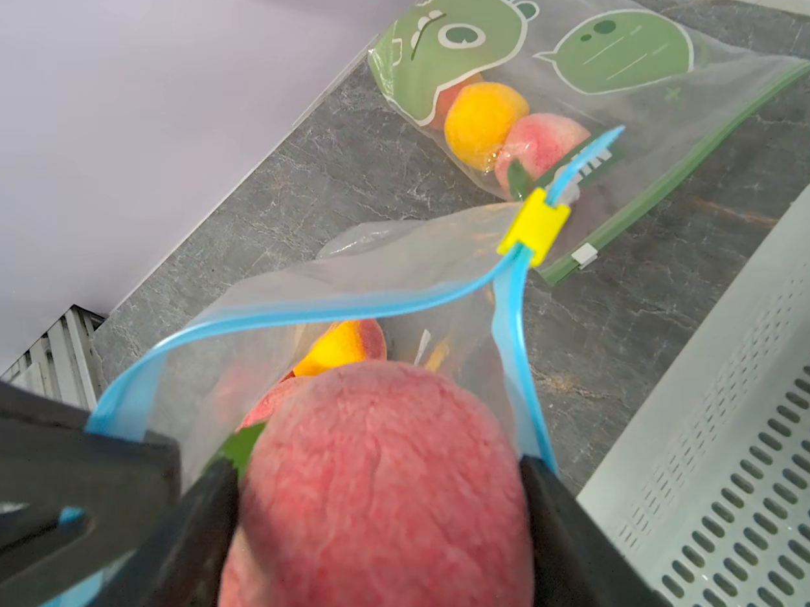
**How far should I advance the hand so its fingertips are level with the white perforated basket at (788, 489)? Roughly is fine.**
10 centimeters

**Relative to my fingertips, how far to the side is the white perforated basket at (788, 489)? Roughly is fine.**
23 centimeters to the right

